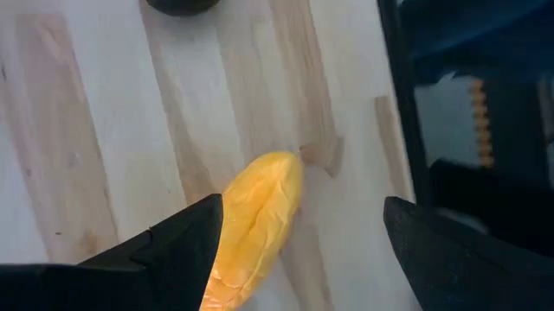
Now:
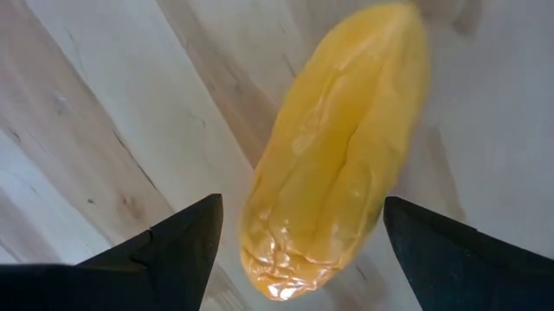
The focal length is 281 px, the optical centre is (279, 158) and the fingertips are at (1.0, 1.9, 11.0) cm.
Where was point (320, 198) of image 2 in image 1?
[237, 242]
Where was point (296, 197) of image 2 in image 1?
[224, 240]
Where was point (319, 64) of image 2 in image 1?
[247, 174]
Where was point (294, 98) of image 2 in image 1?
[232, 187]
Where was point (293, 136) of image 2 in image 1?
[228, 209]
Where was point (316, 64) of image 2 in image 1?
[245, 174]
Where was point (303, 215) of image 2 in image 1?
[226, 252]
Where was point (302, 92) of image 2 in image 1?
[237, 185]
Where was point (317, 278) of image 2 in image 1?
[228, 300]
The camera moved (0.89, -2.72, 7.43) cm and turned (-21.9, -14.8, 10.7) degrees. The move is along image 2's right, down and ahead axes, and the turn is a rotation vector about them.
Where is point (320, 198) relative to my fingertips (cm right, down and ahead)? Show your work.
In image 1: (237, 242)
Lens distortion: small
Without the rotation = (237, 242) rotated by (21.9, 14.8, -10.7) degrees = (316, 131)
Shift in y = 131 - 198 = -67 px
Pixels from centre = 131 - 158 = -27 px
Depth = (focal length × move down - pixels from centre × move ahead) / shift = (281 × (-2.72) - (-27) × 7.43) / (-67) = (-764.32 - (-200.61)) / (-67) = -563.71 / (-67) = 8.4 cm
Right of the camera = (x - centre x) × depth / focal length = (320 - 279) × 8.4 / 281 = 1.2 cm
Down from the camera = (y - centre y) × depth / focal length = (198 - 158) × 8.4 / 281 = 1.2 cm
From the fingertips = (right, down, depth) - fingertips = (1.2, 1.2, 8.4) - (1.0, 1.9, 11.0) = (0.2, -0.7, -2.6) cm
Would closing now pinch that exact spot? maybe
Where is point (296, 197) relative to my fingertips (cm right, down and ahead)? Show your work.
In image 1: (224, 240)
Lens distortion: small
Without the rotation = (224, 240) rotated by (21.9, 14.8, -10.7) degrees = (304, 132)
Shift in y = 132 - 197 = -65 px
Pixels from centre = 132 - 158 = -26 px
Depth = (focal length × move down - pixels from centre × move ahead) / shift = (281 × (-2.72) - (-26) × 7.43) / (-65) = (-764.32 - (-193.18)) / (-65) = -571.14 / (-65) = 8.8 cm
Right of the camera = (x - centre x) × depth / focal length = (296 - 279) × 8.8 / 281 = 0.5 cm
Down from the camera = (y - centre y) × depth / focal length = (197 - 158) × 8.8 / 281 = 1.2 cm
From the fingertips = (right, down, depth) - fingertips = (0.5, 1.2, 8.8) - (1.0, 1.9, 11.0) = (-0.5, -0.7, -2.2) cm
Would closing now pinch that exact spot? maybe
